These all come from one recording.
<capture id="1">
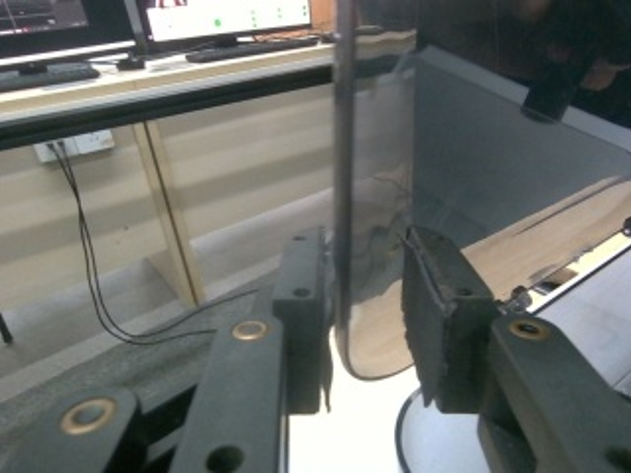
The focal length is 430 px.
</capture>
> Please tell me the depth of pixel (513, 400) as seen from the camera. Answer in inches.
2.4 inches
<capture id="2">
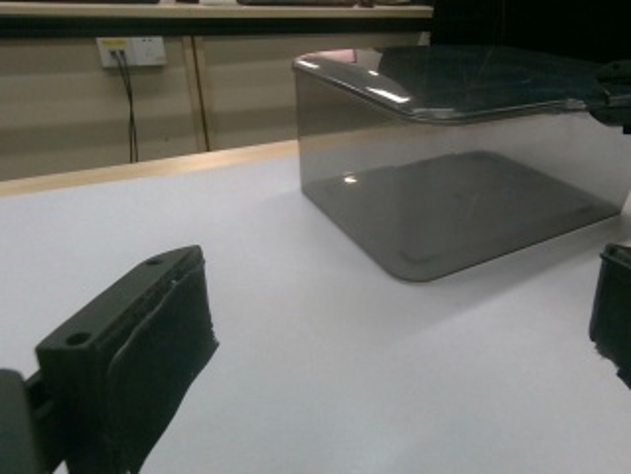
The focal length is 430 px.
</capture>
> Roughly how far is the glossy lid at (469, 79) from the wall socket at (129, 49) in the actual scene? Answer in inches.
49.2 inches
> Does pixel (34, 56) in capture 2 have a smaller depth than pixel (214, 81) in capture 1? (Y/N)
N
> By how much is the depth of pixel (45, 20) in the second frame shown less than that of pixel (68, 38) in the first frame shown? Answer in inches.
14.7 inches
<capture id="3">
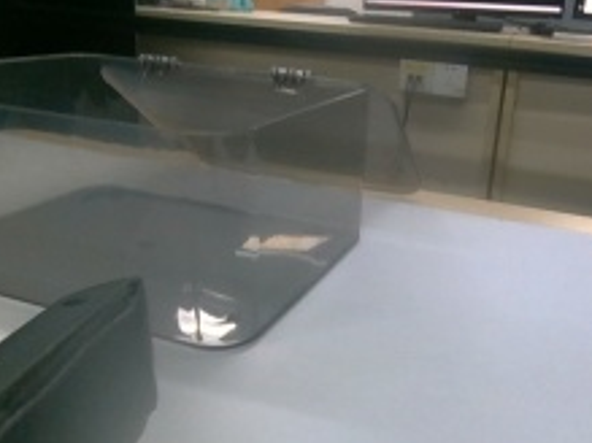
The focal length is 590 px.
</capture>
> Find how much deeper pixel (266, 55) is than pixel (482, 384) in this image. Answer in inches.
55.4 inches
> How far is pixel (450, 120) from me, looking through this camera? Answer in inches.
58.7 inches
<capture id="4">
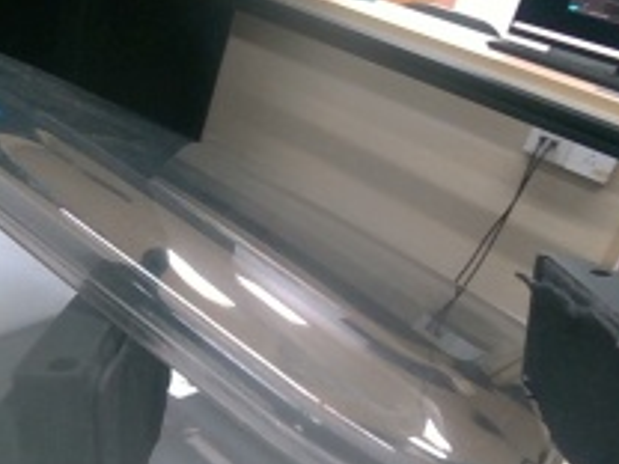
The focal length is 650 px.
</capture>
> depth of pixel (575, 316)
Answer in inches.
3.3 inches
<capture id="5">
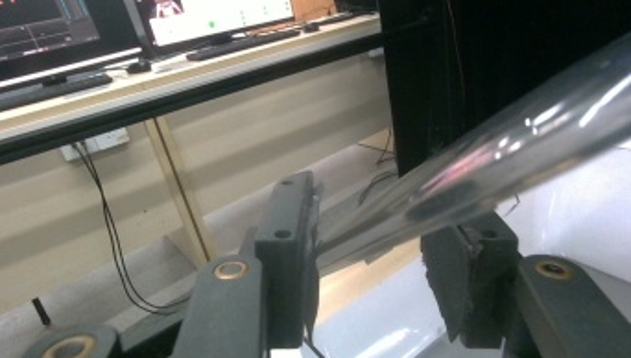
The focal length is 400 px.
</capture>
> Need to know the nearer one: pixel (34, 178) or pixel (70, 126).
Pixel (70, 126)
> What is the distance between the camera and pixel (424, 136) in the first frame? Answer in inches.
4.6 inches
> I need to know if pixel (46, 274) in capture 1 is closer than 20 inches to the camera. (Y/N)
N
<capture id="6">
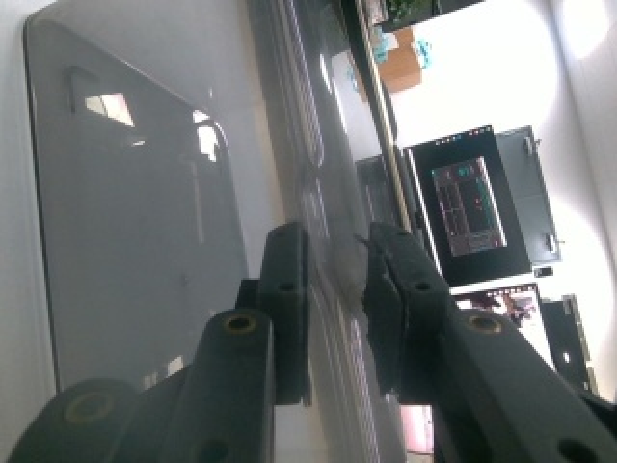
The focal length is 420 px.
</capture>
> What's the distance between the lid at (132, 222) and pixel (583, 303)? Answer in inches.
176.6 inches
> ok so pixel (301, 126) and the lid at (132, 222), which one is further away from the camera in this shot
The lid at (132, 222)
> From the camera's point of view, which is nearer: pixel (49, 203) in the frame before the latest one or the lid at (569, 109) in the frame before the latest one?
The lid at (569, 109) in the frame before the latest one
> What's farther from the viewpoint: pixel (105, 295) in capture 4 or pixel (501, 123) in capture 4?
Pixel (501, 123) in capture 4
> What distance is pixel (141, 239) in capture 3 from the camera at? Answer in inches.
10.3 inches
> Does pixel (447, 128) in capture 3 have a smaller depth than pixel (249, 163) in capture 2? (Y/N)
N
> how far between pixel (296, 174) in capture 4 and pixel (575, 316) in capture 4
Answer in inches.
62.1 inches
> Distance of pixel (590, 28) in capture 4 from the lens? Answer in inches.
61.2 inches
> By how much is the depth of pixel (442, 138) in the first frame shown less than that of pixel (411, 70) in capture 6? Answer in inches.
150.0 inches
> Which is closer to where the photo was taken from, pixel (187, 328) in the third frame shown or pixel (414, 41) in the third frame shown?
Pixel (187, 328) in the third frame shown
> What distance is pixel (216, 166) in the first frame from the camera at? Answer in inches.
51.9 inches
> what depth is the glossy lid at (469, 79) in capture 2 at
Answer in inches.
10.0 inches
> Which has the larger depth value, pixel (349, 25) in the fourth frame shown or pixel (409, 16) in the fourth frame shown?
Pixel (409, 16) in the fourth frame shown
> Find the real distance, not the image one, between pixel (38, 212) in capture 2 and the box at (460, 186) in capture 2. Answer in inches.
11.8 inches
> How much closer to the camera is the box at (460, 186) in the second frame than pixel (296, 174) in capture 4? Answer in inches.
56.2 inches
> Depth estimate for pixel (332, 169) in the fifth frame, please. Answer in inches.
83.3 inches
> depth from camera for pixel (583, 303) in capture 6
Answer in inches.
150.2 inches
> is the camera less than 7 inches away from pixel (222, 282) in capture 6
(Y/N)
N
